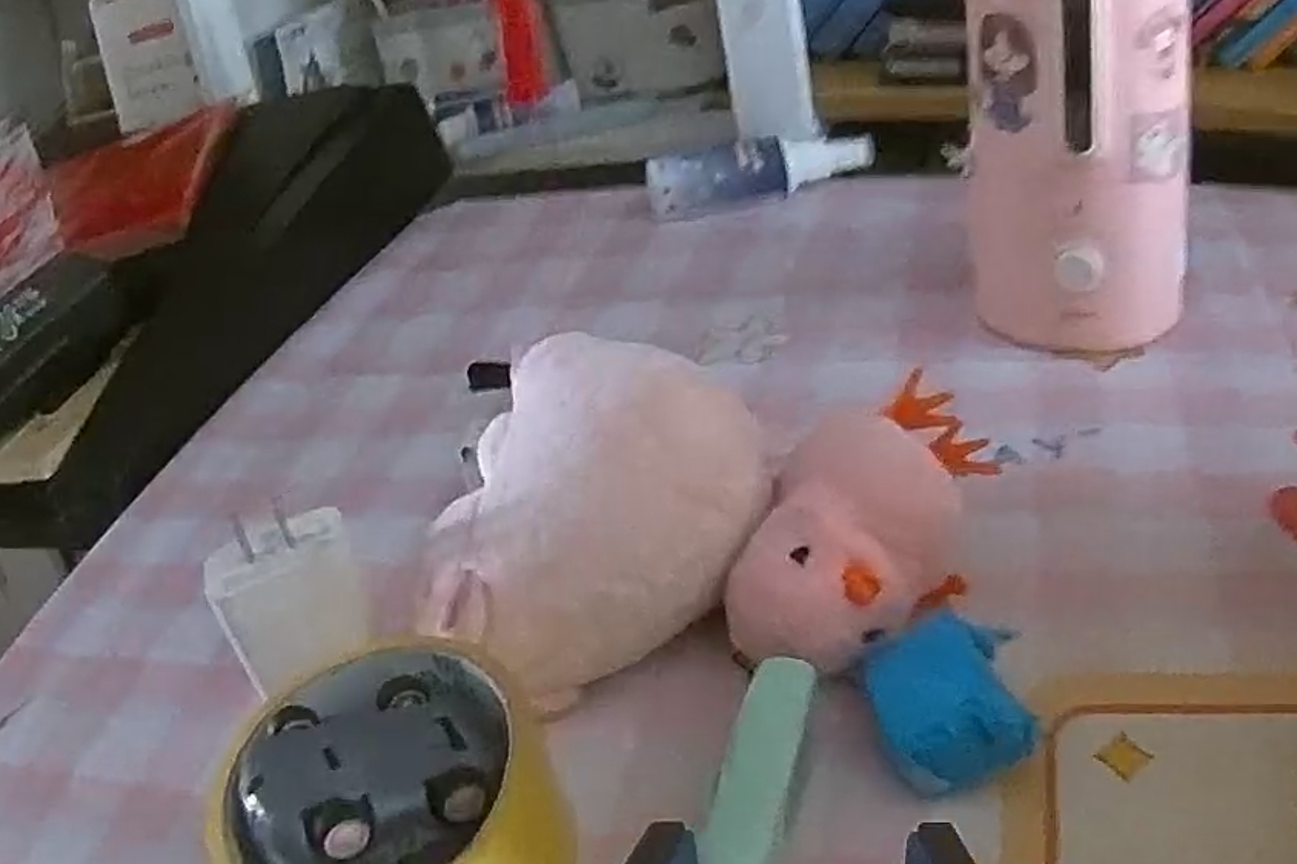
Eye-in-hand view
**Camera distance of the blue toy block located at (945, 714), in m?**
0.267 meters

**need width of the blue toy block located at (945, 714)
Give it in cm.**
3.2 centimeters

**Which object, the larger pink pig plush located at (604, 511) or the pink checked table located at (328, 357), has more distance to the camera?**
The pink checked table

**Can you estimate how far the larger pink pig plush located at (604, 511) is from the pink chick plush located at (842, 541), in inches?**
2.4 inches

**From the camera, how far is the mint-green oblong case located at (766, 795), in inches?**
10.1 inches

